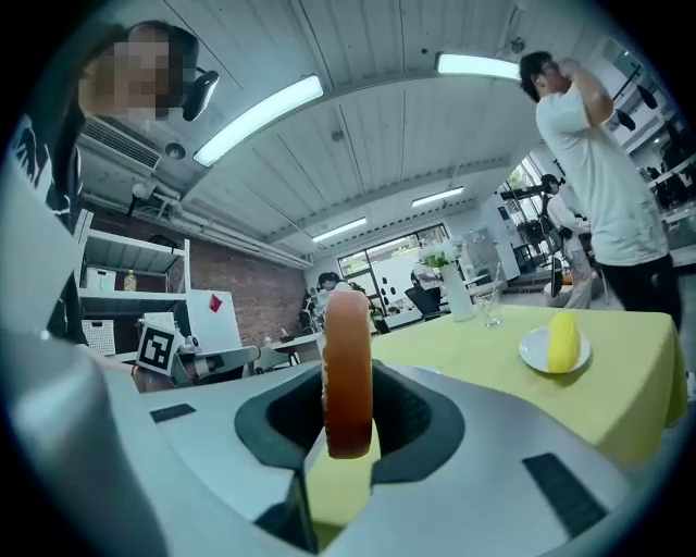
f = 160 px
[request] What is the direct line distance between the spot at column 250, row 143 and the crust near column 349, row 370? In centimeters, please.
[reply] about 205.7 cm
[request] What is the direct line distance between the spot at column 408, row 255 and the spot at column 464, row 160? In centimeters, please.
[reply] about 290.3 cm
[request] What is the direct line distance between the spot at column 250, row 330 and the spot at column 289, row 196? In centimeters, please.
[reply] about 239.8 cm
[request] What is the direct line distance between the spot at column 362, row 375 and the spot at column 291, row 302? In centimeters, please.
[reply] about 428.9 cm
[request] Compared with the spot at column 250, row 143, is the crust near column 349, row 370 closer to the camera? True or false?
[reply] true
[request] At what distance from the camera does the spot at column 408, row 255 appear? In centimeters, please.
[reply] about 478.3 cm
